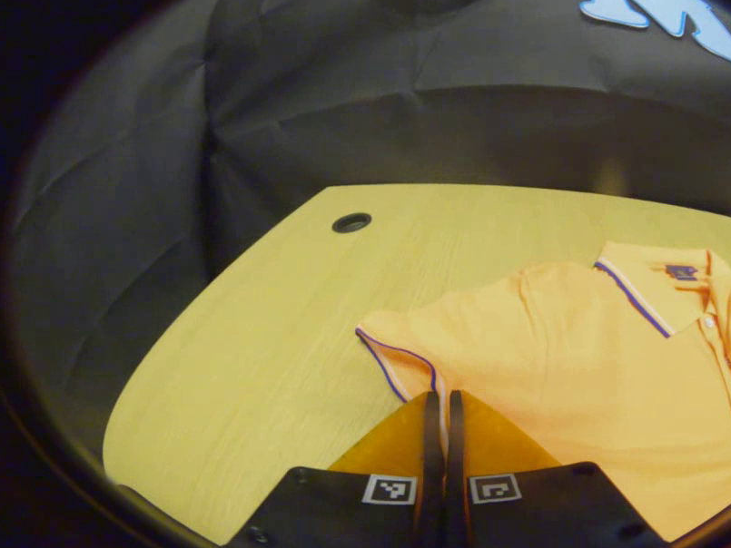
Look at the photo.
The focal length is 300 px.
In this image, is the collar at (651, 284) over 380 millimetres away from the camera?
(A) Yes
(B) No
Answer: B
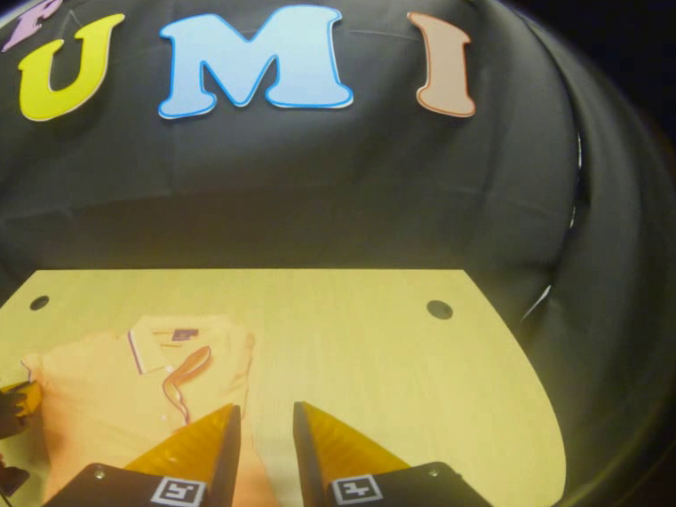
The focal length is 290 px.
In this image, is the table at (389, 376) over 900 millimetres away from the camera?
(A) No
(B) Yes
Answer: A
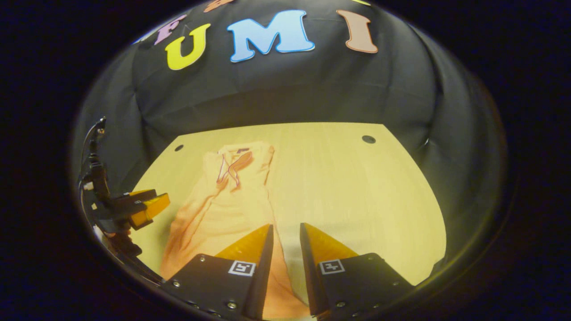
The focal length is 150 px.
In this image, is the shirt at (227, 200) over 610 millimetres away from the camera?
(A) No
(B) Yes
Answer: A
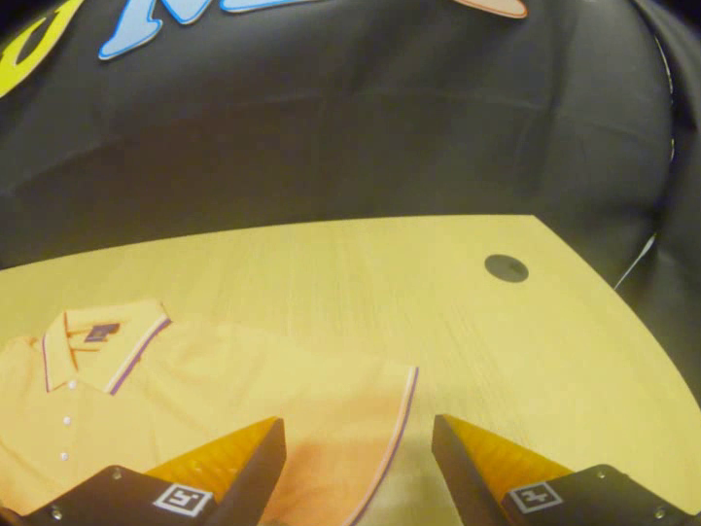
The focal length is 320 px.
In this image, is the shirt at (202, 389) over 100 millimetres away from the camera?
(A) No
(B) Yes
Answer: B
